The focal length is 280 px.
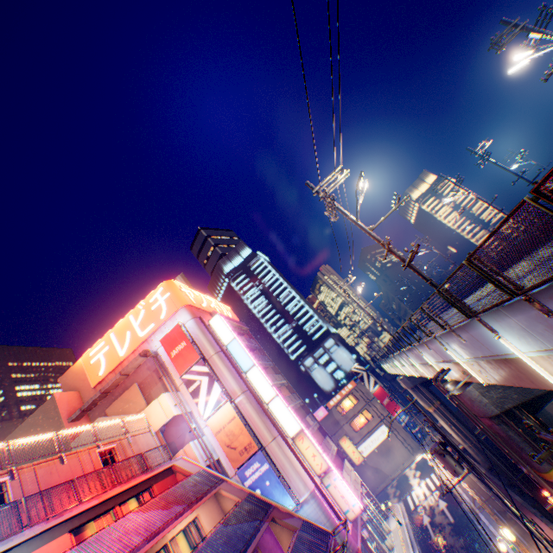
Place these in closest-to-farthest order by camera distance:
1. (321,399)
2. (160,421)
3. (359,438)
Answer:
(160,421) → (359,438) → (321,399)

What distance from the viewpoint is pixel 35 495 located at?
12.0 meters

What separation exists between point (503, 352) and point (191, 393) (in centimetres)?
2345

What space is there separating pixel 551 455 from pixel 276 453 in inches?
670

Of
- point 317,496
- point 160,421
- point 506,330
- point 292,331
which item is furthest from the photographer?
point 292,331

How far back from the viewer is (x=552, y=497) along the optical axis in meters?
12.4

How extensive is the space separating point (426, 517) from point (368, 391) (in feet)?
61.9

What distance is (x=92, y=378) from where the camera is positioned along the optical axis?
95.4 ft

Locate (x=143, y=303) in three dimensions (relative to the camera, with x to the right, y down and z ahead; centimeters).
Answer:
(-1446, 297, 3014)

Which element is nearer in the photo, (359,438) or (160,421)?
(160,421)

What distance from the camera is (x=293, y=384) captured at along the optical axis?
74375 mm

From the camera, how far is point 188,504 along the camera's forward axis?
15.4 metres

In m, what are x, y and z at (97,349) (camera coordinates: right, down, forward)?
(-19.43, 7.91, 29.97)

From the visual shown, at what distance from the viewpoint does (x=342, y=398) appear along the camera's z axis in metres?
44.9

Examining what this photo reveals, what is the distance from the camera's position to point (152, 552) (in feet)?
43.3

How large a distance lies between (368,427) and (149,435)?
1346 inches

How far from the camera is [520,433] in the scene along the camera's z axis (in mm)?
12133

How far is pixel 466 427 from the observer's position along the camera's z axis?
102ft

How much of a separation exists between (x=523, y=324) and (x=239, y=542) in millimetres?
16041

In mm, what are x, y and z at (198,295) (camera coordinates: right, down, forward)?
(-9713, 2307, 34344)

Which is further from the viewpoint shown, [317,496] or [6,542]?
[317,496]

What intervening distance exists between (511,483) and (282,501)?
1790 cm

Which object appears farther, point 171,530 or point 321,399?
point 321,399
